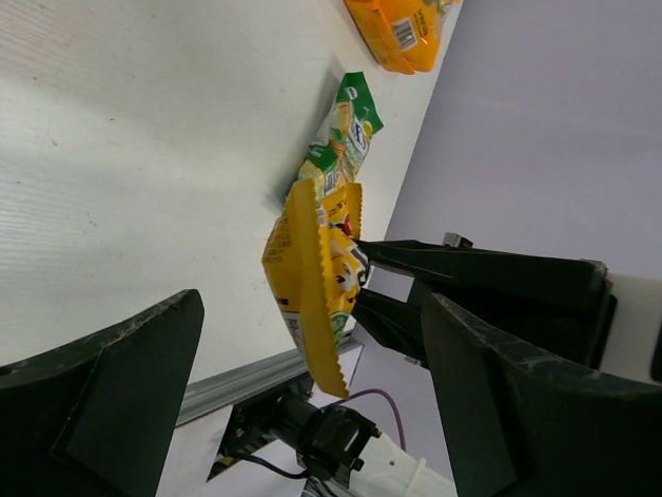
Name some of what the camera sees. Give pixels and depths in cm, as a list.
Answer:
- orange pouch (401, 25): 42.3 cm
- packet (316, 279): 12.0 cm
- green-yellow pouch (348, 131): 45.1 cm

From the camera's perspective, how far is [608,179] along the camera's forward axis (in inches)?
25.47

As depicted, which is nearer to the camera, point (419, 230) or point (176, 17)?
point (176, 17)

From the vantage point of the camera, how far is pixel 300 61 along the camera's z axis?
389 millimetres

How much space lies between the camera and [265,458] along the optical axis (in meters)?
0.634

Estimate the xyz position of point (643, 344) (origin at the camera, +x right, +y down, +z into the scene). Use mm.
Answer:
(122, 37, 161)

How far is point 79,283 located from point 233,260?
0.152 metres

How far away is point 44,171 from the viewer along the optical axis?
9.05 inches

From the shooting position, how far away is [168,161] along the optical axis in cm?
30.0

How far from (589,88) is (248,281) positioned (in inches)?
24.38

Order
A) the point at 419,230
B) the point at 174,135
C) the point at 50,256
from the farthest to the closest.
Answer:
the point at 419,230 → the point at 174,135 → the point at 50,256

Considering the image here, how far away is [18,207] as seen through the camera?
0.736 ft

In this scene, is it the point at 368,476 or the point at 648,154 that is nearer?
the point at 368,476

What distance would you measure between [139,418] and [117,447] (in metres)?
0.010

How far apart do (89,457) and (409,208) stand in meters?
0.745

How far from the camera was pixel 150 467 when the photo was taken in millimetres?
105

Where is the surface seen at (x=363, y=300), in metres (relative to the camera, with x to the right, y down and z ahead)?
(0.015, 0.024, 0.193)

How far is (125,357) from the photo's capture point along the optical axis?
3.63 inches
